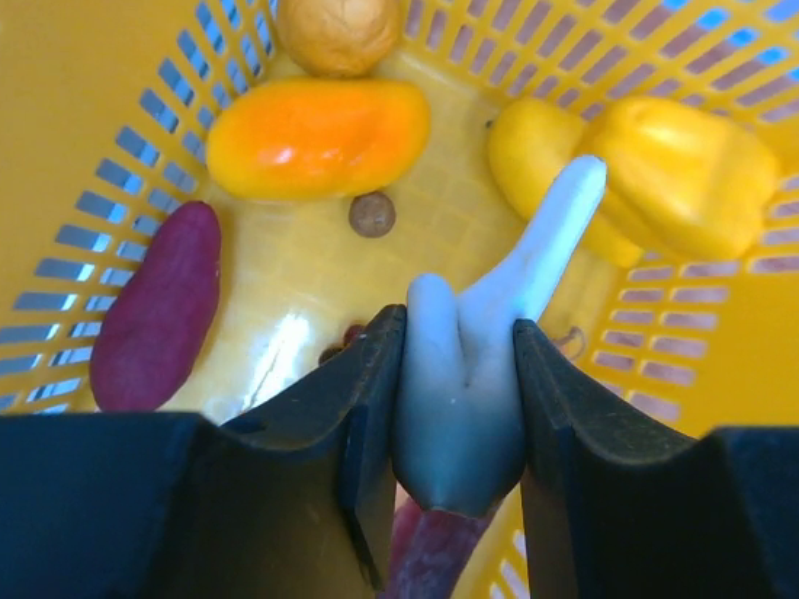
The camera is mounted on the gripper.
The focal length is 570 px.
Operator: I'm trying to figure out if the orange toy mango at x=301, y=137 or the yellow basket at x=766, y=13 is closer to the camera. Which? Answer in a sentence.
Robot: Between the orange toy mango at x=301, y=137 and the yellow basket at x=766, y=13, the one that comes first in depth is the yellow basket.
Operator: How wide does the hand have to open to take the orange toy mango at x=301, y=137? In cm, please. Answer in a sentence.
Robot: Measured across, the orange toy mango at x=301, y=137 comes to 6 cm.
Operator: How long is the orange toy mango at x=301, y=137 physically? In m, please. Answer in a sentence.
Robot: Along its longest axis, the orange toy mango at x=301, y=137 measures 0.11 m.
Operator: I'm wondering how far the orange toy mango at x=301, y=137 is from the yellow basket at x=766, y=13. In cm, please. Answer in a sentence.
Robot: The distance separating the yellow basket at x=766, y=13 and the orange toy mango at x=301, y=137 is roughly 21 cm.
